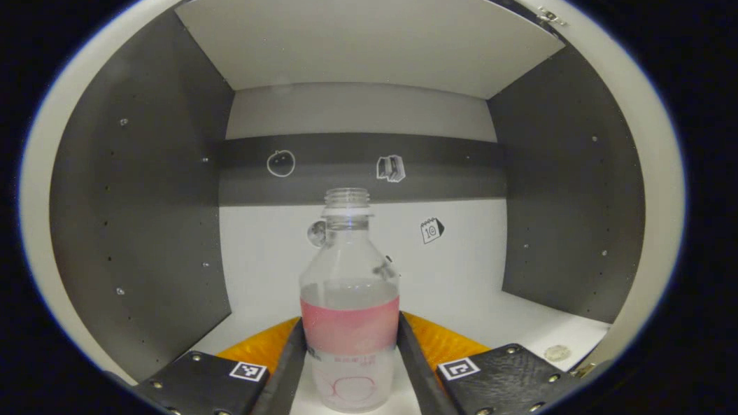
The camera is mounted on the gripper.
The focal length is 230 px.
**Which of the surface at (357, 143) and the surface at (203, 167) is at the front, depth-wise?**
surface at (203, 167)

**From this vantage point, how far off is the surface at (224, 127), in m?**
0.283

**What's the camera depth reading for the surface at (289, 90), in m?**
0.313

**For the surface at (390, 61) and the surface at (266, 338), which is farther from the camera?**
surface at (390, 61)

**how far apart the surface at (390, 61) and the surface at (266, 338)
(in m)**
0.406

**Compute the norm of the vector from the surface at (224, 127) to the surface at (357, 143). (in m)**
0.220

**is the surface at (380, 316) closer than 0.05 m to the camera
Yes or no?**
no

